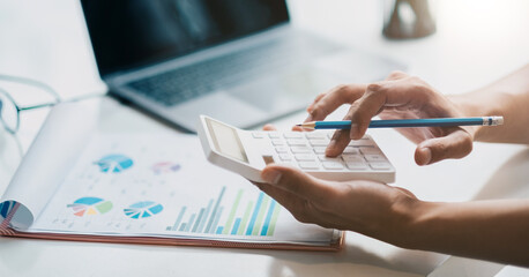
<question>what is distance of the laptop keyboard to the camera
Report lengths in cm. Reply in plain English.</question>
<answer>Along the camera's viewing axis, the laptop keyboard is 103.2 centimetres out.</answer>
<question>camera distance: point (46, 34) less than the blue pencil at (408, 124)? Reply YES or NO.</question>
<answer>NO</answer>
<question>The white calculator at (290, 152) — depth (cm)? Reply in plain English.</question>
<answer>Judging by eye, the white calculator at (290, 152) is 72.4 centimetres from the camera.</answer>
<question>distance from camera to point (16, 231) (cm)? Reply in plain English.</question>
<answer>In camera coordinates, point (16, 231) has a depth of 74.4 centimetres.</answer>
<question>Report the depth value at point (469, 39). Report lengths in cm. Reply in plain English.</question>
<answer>The camera sees point (469, 39) at a depth of 112.3 centimetres.</answer>
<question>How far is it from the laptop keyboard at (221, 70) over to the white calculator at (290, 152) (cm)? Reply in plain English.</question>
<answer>The distance separating the laptop keyboard at (221, 70) and the white calculator at (290, 152) is roughly 33.0 centimetres.</answer>
